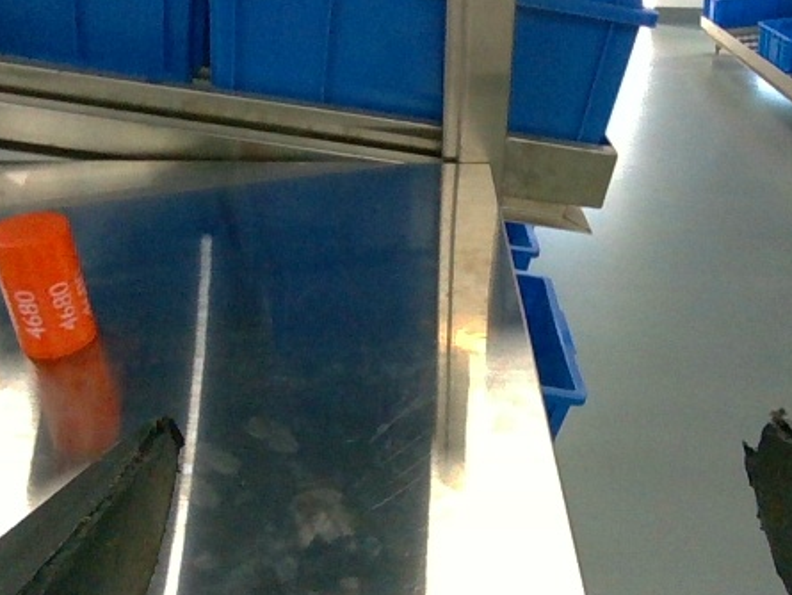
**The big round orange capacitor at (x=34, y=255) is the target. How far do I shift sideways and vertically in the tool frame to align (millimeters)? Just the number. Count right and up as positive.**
-227, -129

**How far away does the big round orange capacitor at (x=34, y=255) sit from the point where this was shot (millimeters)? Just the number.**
422

